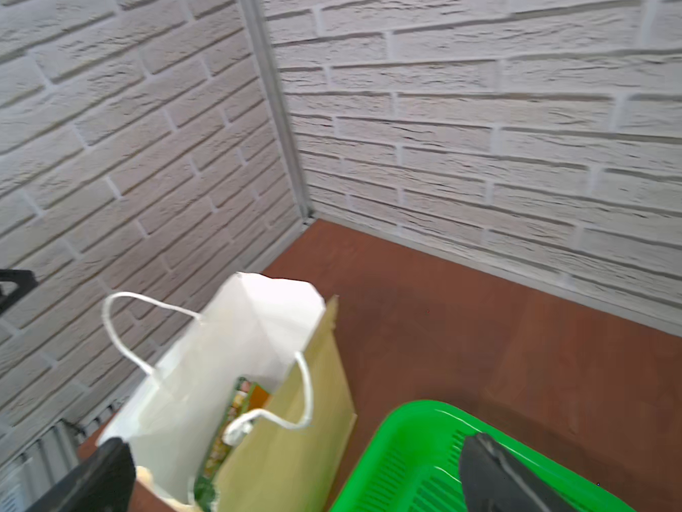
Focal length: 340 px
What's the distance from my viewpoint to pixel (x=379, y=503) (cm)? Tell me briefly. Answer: The estimated depth of pixel (x=379, y=503) from the camera is 40.2 centimeters.
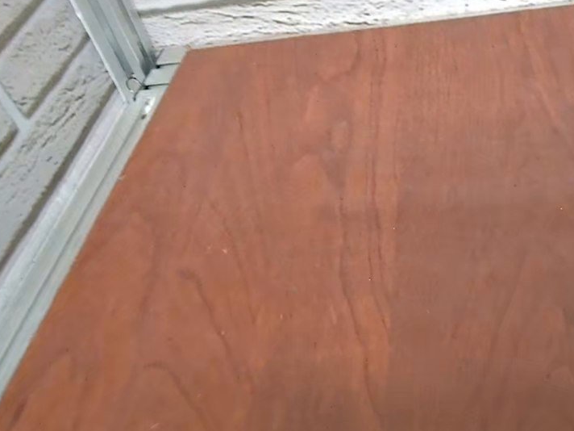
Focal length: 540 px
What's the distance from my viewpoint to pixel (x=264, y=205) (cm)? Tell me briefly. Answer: The estimated depth of pixel (x=264, y=205) from the camera is 31.7 centimeters.
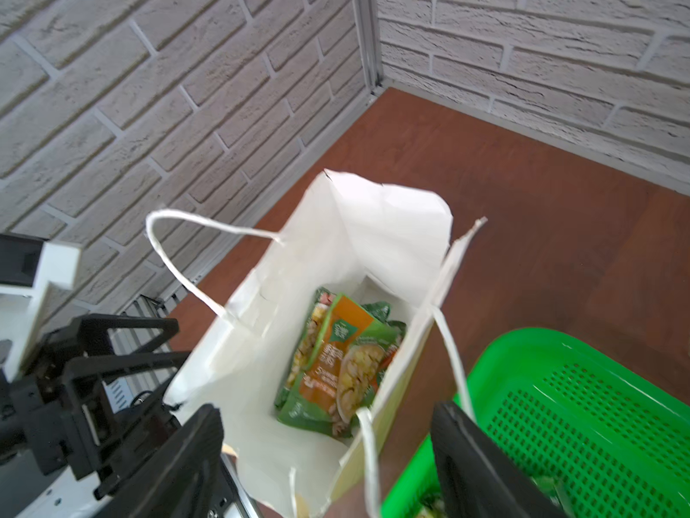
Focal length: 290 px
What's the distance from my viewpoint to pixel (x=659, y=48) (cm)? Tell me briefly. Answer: The estimated depth of pixel (x=659, y=48) from the camera is 37.8 centimeters.
